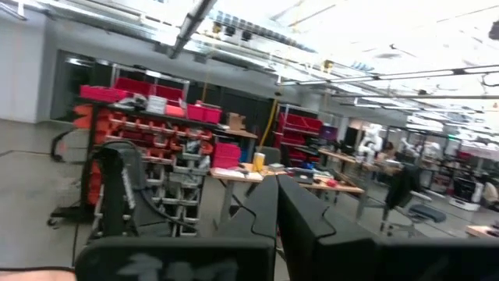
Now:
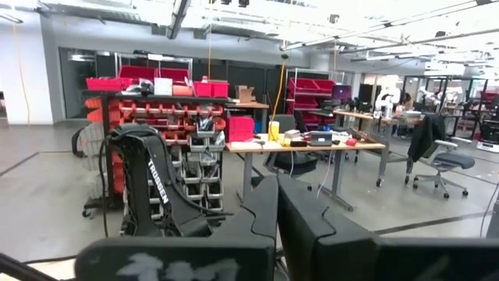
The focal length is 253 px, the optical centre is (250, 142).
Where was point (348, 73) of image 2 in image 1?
[336, 116]
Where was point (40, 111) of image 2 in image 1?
[25, 108]
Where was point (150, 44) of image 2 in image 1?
[150, 61]
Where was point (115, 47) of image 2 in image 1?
[115, 58]
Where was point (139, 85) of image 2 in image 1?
[133, 100]
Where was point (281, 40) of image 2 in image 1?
[276, 75]
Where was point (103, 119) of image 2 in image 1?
[90, 128]
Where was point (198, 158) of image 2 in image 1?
[179, 180]
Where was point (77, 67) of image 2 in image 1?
[72, 70]
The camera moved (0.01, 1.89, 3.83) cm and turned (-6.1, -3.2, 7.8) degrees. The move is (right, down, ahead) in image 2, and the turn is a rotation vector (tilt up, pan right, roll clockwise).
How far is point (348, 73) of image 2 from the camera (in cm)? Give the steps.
Same point in image 1: (336, 116)
Lens distortion: small
Corrected for the turn = (336, 116) rotated by (6.1, 3.2, -7.8) degrees = (348, 75)
Parallax in y = 75 - 73 = 2 px, too small to triangulate
Depth: about 542.8 cm
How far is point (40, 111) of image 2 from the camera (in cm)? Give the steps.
Same point in image 1: (25, 108)
Lens distortion: small
Corrected for the turn = (25, 108) rotated by (6.1, 3.2, -7.8) degrees = (42, 112)
Parallax in x = 42 - 40 = 2 px, too small to triangulate
Depth: about 501.5 cm
